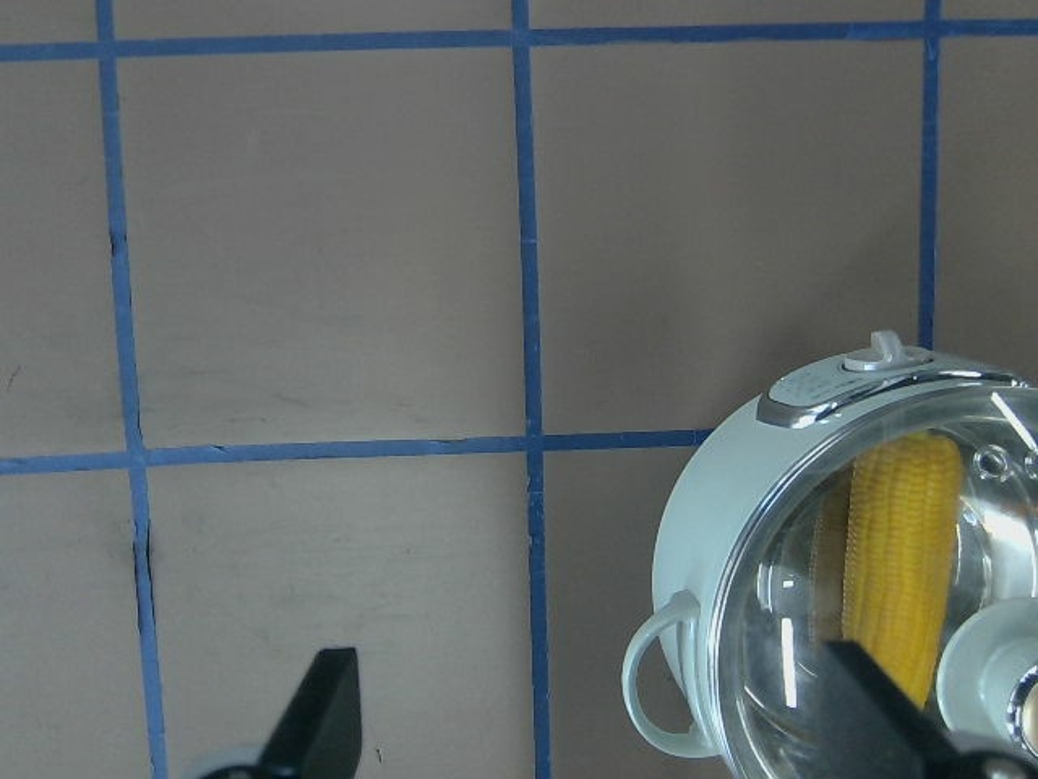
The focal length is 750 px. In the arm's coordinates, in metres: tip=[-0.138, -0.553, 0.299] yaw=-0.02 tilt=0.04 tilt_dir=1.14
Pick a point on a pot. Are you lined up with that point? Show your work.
Pot: at (714, 520)
Where the gripper would land: (537, 451)
Gap right in the image ≈ 0.080 m
Gap up in the image ≈ -0.017 m
Image right, in the arm's axes = (cos(yaw), sin(yaw)) = (cos(-0.02), sin(-0.02)) = (1.000, -0.020)
Image up, in the arm's axes = (-sin(yaw), cos(yaw)) = (0.020, 1.000)
Move = gap right * image right + gap up * image up = 0.080 * (1.000, -0.020) + (-0.017) * (0.020, 1.000) = (0.080, -0.019) m
Target = tip + move = (-0.138, -0.553) + (0.080, -0.019) = (-0.058, -0.572) m
Distance to move = sqrt(0.080^2 + (-0.019)^2) = 0.082 m
Lined up (within 0.02 m)? 0.082 >= 0.02, so no
